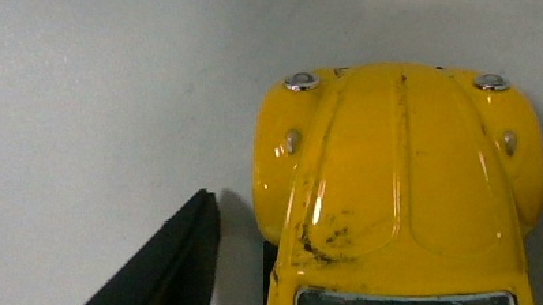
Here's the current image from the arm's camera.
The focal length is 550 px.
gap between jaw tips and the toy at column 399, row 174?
Roughly 0.025m.
